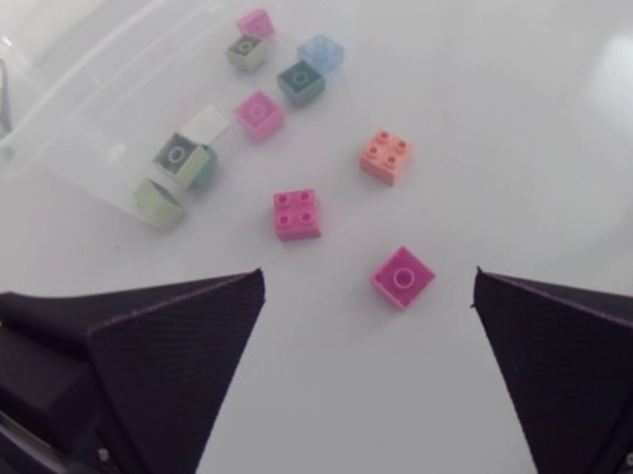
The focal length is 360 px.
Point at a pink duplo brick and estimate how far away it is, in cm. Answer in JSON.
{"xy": [405, 276], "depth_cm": 23.6}
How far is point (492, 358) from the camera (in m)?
0.221
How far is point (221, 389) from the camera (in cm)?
7.5
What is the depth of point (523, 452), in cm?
18.6
